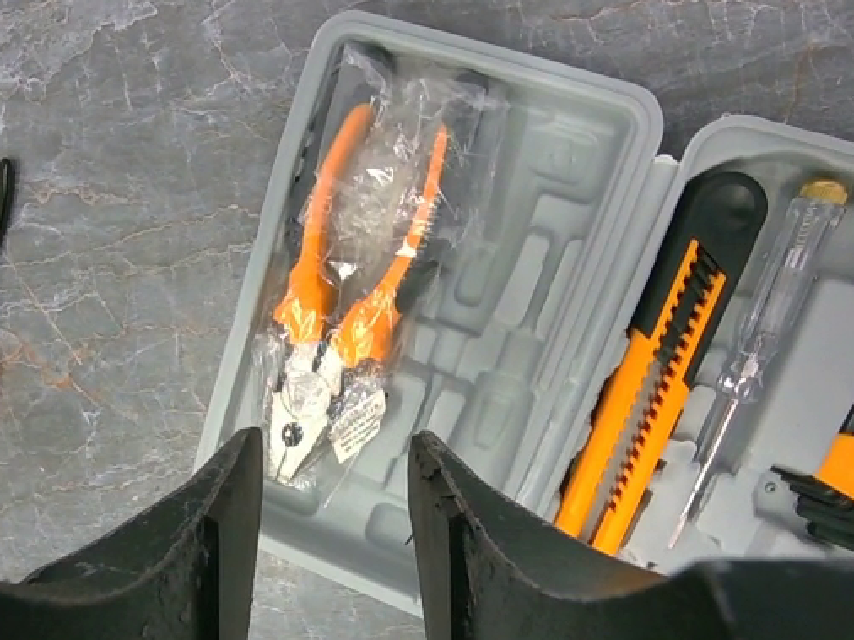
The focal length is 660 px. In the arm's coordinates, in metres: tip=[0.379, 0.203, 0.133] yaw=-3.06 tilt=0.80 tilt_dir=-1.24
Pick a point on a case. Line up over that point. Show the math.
Case: pixel (515, 298)
Going straight down, the gripper lands at: (401, 384)
Offset right in the picture ≈ 0.041 m
Offset up in the picture ≈ 0.032 m
Picture right, in the arm's axes = (cos(yaw), sin(yaw)) = (cos(-3.06), sin(-3.06)) = (-0.997, -0.082)
Picture up, in the arm's axes = (-sin(yaw), cos(yaw)) = (0.082, -0.997)
Move = offset right × picture right + offset up × picture up = 0.041 × (-0.997, -0.082) + 0.032 × (0.082, -0.997) = (-0.038, -0.035) m
Goal = tip + move = (0.379, 0.203) + (-0.038, -0.035) = (0.341, 0.168) m
Length of the move = √((-0.038)² + (-0.035)²) = 0.052 m
Lined up to begin with (within 0.02 m)? 0.052 ≥ 0.02, so no
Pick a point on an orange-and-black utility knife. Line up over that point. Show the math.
Orange-and-black utility knife: pixel (659, 374)
Going straight down, the gripper lands at: (401, 384)
Offset right in the picture ≈ 0.089 m
Offset up in the picture ≈ 0.005 m
Picture right, in the arm's axes = (cos(yaw), sin(yaw)) = (cos(-3.06), sin(-3.06)) = (-0.997, -0.082)
Picture up, in the arm's axes = (-sin(yaw), cos(yaw)) = (0.082, -0.997)
Move = offset right × picture right + offset up × picture up = 0.089 × (-0.997, -0.082) + 0.005 × (0.082, -0.997) = (-0.088, -0.012) m
Goal = tip + move = (0.379, 0.203) + (-0.088, -0.012) = (0.291, 0.191) m
Length of the move = √((-0.088)² + (-0.012)²) = 0.089 m
Lined up to begin with (within 0.02 m)? 0.089 ≥ 0.02, so no
